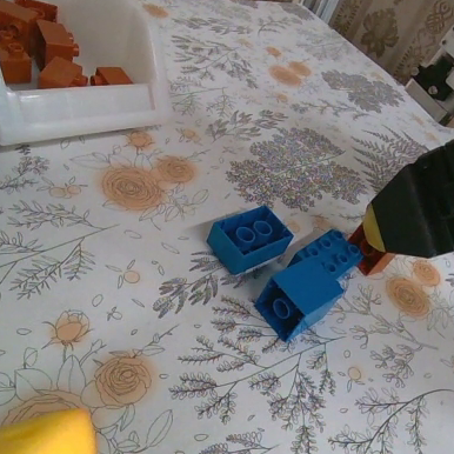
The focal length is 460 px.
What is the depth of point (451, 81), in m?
0.280
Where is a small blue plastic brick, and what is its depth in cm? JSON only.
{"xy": [248, 239], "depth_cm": 30.6}
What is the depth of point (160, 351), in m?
0.247
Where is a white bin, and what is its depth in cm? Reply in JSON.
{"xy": [115, 35], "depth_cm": 33.8}
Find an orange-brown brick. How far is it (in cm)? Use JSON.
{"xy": [60, 72], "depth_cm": 31.1}
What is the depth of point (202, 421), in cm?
23.1
